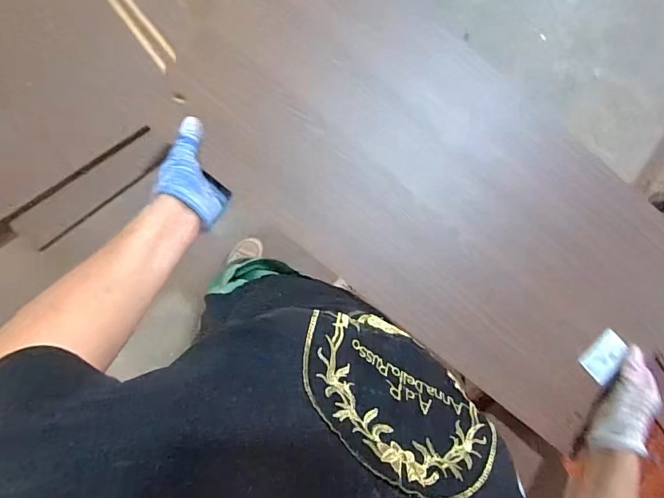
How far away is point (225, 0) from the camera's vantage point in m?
0.519

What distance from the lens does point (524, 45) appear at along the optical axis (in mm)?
1257

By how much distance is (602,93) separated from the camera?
118.0 centimetres

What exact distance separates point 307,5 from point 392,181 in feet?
0.723

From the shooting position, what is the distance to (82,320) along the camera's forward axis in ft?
1.202

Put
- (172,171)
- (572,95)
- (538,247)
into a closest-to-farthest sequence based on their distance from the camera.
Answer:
(172,171), (538,247), (572,95)

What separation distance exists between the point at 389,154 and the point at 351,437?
35.3cm

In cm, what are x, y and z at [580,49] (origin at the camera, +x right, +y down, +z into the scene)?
(75.8, -60.7, 119.2)

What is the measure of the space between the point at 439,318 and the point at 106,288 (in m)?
0.351

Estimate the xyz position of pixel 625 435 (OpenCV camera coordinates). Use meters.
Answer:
(0.336, 0.214, 0.426)

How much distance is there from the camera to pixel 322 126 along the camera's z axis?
50.7cm

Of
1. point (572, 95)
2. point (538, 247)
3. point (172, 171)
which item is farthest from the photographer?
point (572, 95)

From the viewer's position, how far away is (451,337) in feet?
1.661

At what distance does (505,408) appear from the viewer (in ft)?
1.623

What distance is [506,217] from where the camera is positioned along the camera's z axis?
506mm

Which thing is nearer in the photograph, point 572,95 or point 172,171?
point 172,171

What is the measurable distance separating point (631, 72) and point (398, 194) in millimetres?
1227

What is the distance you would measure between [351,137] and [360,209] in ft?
0.282

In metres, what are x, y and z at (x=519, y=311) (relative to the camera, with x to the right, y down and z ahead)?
(0.244, 0.081, 0.507)

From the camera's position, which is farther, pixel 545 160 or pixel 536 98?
pixel 536 98

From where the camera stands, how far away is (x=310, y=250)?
20.52 inches

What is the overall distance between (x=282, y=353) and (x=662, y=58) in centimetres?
151.7

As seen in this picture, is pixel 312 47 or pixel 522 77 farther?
pixel 522 77
